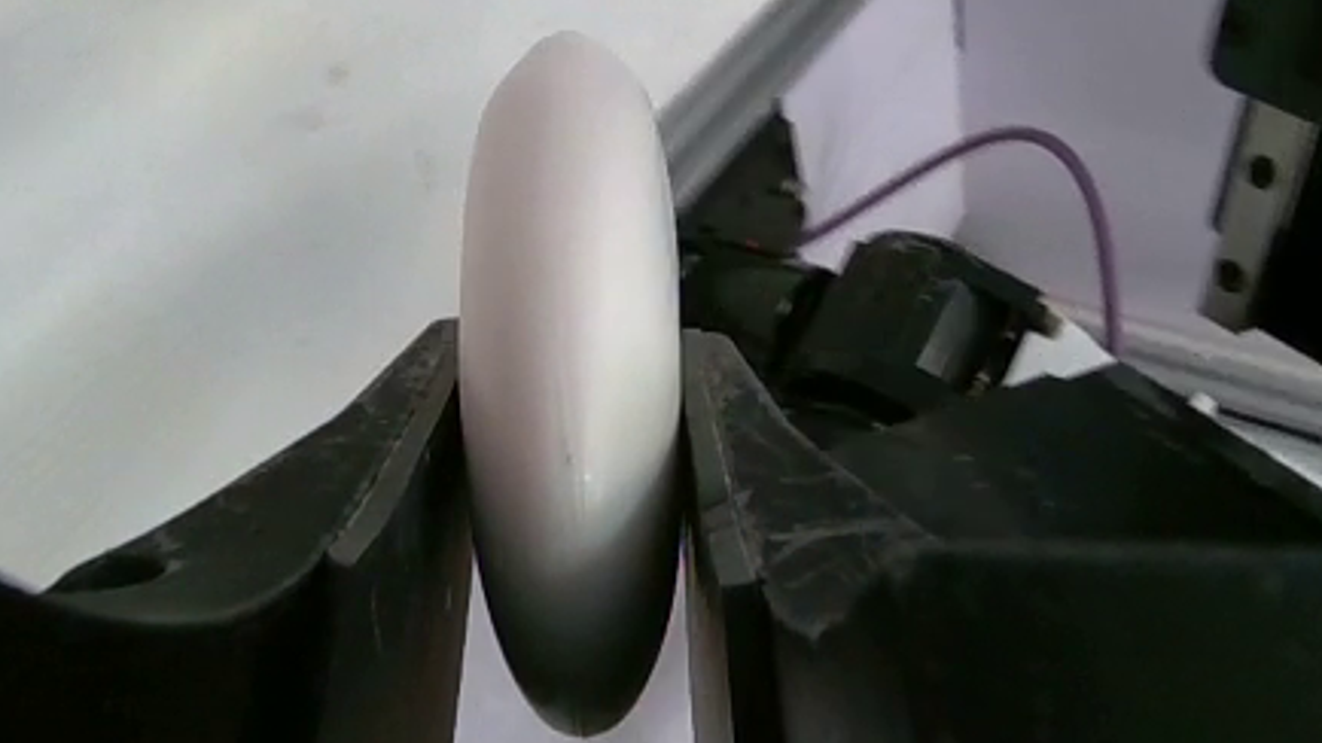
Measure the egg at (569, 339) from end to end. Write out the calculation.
Physical size ≈ 7.5 cm
Edge pixels: (551, 39), (593, 735)
Size in pixels = √((593 − 551)² + (735 − 39)²) = 697 px
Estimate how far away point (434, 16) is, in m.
0.375
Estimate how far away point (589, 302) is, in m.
0.111
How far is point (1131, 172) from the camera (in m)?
0.712
